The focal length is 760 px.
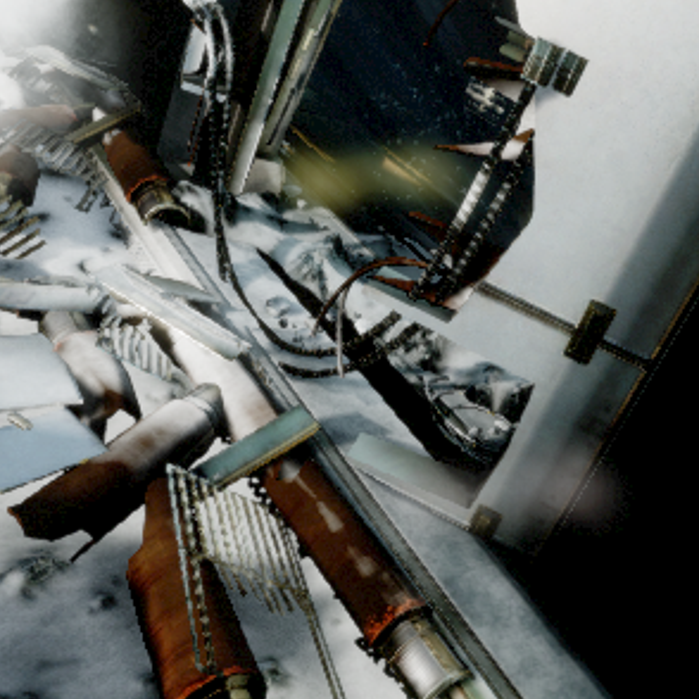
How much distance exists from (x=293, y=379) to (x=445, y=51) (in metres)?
14.1

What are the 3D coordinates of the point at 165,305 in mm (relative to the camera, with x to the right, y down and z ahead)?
(-965, -251, 4219)

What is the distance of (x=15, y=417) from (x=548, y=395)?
7.12ft

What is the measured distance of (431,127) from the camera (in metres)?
13.5

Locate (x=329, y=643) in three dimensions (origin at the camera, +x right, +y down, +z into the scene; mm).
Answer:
(-59, 1138, 3059)

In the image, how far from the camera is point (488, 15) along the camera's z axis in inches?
597

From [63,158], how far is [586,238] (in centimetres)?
422

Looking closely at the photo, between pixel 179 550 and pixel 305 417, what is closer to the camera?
pixel 179 550

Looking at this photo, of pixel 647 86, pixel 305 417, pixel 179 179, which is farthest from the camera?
pixel 179 179

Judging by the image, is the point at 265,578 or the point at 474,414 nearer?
the point at 265,578

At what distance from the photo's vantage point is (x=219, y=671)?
237cm

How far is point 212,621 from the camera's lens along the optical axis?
8.49 ft

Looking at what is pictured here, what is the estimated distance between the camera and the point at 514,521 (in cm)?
342

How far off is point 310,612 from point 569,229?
1.86 metres

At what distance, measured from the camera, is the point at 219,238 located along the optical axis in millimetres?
4965

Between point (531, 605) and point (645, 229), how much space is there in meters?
1.64

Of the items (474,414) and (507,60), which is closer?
(474,414)

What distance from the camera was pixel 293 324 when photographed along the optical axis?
15.3ft

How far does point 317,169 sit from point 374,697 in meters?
7.45

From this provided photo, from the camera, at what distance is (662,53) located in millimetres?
2558

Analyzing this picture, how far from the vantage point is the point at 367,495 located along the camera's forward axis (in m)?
3.49

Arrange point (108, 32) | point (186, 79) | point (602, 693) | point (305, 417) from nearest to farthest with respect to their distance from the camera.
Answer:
point (602, 693)
point (305, 417)
point (186, 79)
point (108, 32)

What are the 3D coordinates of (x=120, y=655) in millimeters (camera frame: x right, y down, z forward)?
(-728, 987, 2628)
